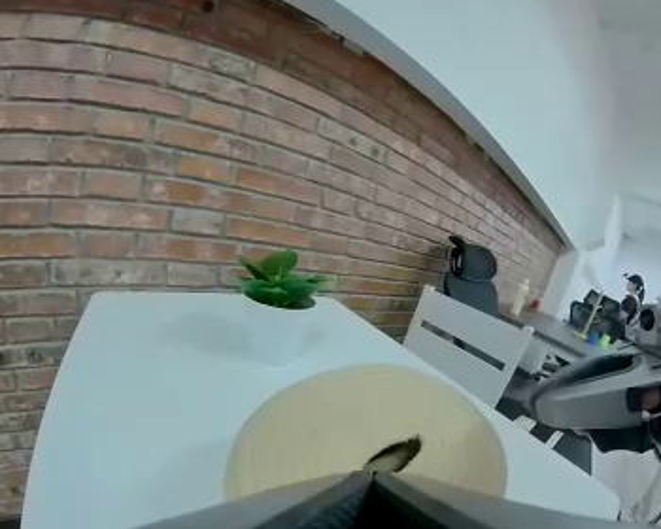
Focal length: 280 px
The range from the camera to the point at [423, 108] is 90.8 centimeters.
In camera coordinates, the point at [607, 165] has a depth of 183.2 centimeters.
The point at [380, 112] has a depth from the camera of 82.5 centimeters.
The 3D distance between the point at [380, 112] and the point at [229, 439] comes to 88.7 centimeters.
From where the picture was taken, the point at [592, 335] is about 148.8 centimeters away.
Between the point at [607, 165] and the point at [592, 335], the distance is 153.5 centimeters.
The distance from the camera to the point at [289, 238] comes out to 77.5 centimeters.
